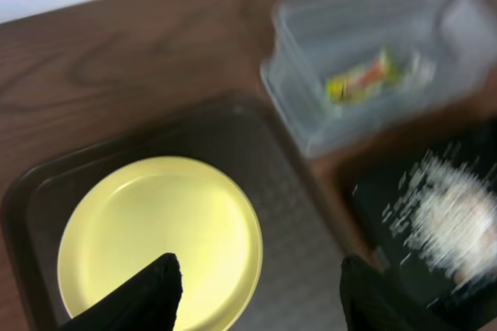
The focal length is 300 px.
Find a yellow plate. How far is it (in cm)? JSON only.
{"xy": [159, 244], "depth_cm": 30.4}
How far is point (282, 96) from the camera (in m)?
0.38
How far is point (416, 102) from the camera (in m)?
0.41
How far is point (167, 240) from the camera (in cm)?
30.6
